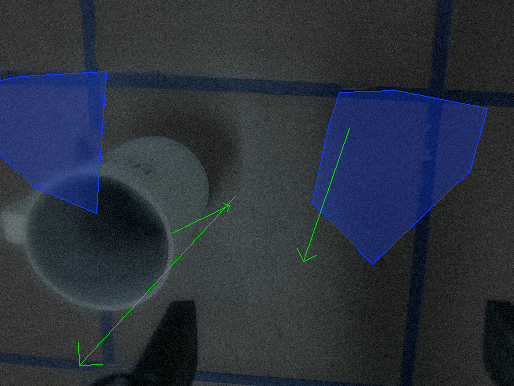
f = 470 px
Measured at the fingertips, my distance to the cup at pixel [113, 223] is twenty-three centimetres.
